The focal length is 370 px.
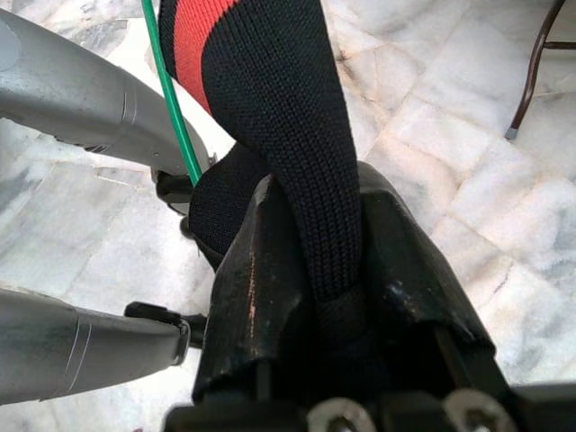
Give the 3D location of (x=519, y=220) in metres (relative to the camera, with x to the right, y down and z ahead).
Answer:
(0.467, 0.016, 0.729)

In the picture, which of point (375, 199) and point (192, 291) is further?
point (192, 291)

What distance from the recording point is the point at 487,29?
2.836 ft

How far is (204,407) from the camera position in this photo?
6.0cm

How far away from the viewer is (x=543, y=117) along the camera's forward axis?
0.798 metres

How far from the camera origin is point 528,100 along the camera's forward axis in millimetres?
795

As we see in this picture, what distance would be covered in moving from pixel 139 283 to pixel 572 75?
3.602ft

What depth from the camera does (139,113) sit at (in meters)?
0.339

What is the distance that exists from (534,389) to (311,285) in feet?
0.135

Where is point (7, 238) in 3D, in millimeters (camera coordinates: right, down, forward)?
(-731, 67, 932)

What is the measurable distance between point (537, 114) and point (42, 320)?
96.1 cm

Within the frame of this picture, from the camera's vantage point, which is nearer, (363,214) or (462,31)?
(363,214)

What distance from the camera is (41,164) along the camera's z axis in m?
1.024

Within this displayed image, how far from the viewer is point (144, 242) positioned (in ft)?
2.890

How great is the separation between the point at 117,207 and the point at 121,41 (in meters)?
0.504

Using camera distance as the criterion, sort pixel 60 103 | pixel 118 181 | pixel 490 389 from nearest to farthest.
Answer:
1. pixel 490 389
2. pixel 60 103
3. pixel 118 181

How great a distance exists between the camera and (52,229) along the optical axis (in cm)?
93.0

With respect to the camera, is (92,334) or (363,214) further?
(92,334)

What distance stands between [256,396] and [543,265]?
81.0cm

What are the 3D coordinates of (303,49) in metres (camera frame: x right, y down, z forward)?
(0.003, -0.028, 0.063)

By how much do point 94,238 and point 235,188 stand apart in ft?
3.046

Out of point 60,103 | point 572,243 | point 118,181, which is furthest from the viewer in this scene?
point 118,181

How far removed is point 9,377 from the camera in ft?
0.931
